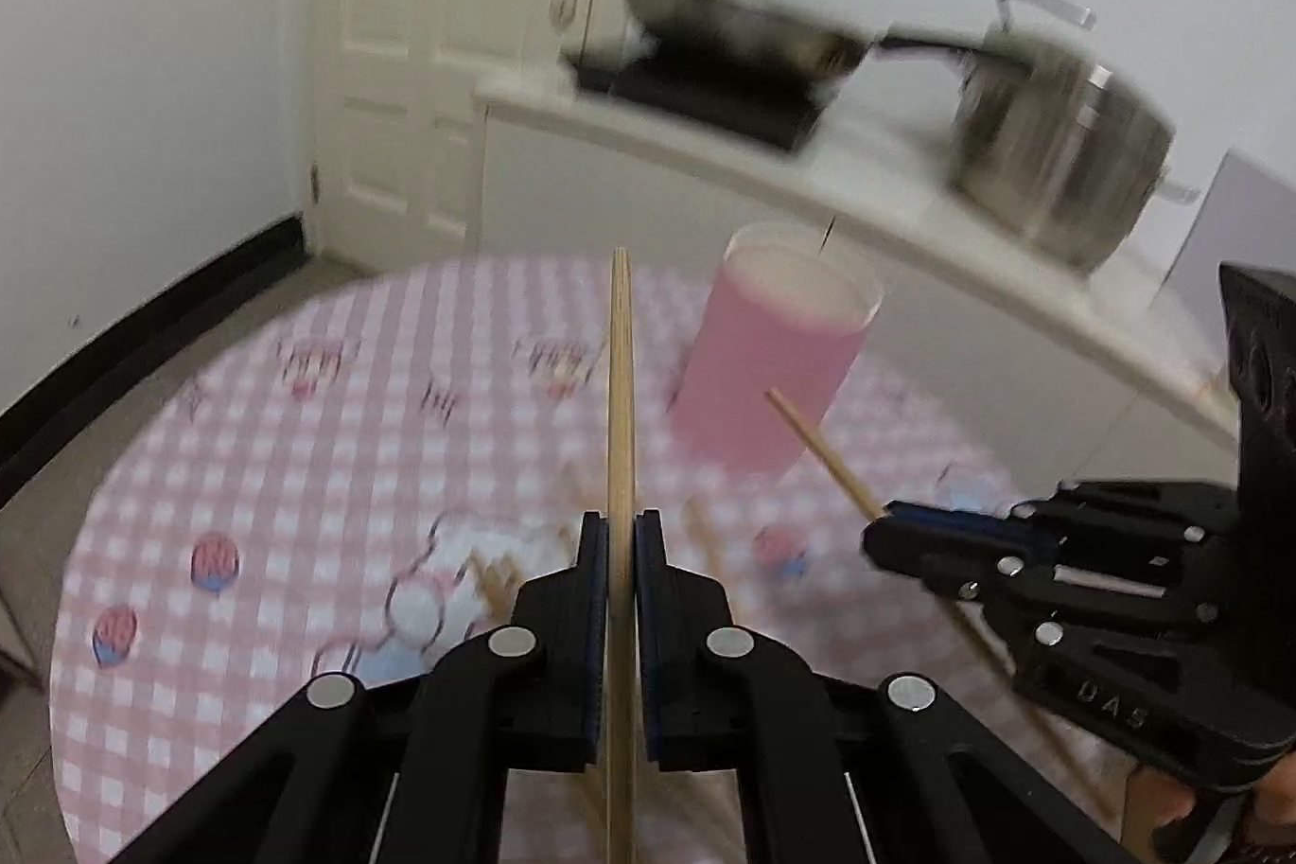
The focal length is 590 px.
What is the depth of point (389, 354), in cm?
33.0
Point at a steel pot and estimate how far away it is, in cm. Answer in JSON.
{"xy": [740, 27], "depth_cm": 51.9}
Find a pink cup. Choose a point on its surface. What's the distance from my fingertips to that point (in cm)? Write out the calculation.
Where the fingertips would meet: pixel (621, 535), depth ≈ 13.1 cm
Pink cup: pixel (793, 326), depth ≈ 24.0 cm
Forward = object depth - fingertip depth = 24.0 - 13.1 = 10.9 cm
Right of the fingertips ≈ 7.2 cm
Down from the fingertips ≈ -5.8 cm
Total distance = sqrt(forward^2 + right^2 + down^2) = sqrt(10.9^2 + 7.2^2 + (-5.8)^2) = 14.3 cm
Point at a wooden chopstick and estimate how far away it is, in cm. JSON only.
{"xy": [866, 506], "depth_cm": 17.7}
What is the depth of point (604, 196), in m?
0.57
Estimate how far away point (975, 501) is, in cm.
31.9
